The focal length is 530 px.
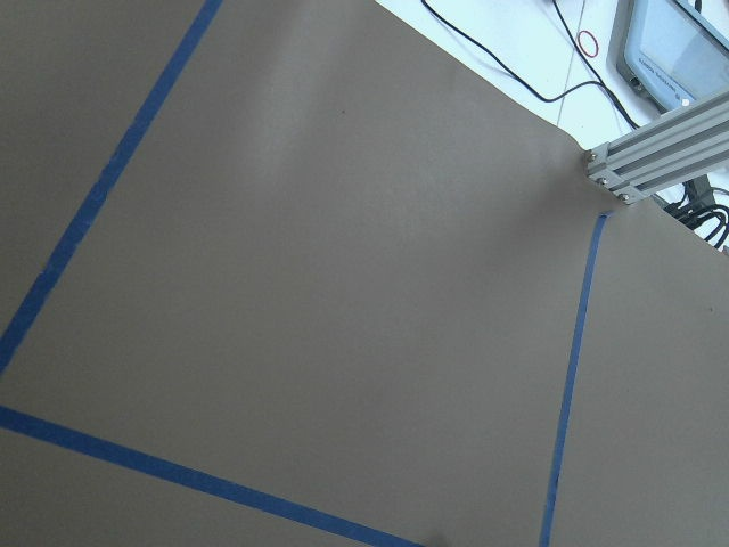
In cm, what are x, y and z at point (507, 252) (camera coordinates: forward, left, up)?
(46.3, -12.4, 2.1)

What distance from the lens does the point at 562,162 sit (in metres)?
0.519

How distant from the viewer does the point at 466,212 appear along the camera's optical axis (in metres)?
0.453

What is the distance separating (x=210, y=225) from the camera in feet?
1.155

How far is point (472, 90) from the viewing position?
0.487m

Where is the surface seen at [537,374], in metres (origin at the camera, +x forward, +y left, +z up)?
(0.446, -0.145, -0.082)

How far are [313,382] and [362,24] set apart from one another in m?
0.298

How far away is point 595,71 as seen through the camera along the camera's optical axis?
75.7 centimetres

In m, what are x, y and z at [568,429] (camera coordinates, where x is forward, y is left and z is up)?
(0.448, -0.173, -0.129)

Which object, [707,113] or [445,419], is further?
[707,113]

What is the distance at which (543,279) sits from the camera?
1.561 ft

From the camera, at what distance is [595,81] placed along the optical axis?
0.752 meters

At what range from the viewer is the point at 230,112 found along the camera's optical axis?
37.5 cm

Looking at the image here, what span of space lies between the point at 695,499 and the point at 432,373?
31.4 centimetres

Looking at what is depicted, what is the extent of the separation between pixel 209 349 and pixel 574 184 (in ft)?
1.256

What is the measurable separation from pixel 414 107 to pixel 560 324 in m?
0.230

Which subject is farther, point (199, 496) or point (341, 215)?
point (341, 215)

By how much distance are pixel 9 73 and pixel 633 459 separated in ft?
1.835

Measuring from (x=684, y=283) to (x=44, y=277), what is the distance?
591 millimetres

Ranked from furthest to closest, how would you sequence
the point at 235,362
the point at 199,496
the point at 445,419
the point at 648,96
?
1. the point at 648,96
2. the point at 445,419
3. the point at 235,362
4. the point at 199,496

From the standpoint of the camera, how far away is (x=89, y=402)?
0.983 ft

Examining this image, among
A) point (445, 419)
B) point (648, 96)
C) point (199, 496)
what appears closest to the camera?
point (199, 496)

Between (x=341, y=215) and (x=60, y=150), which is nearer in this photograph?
(x=60, y=150)
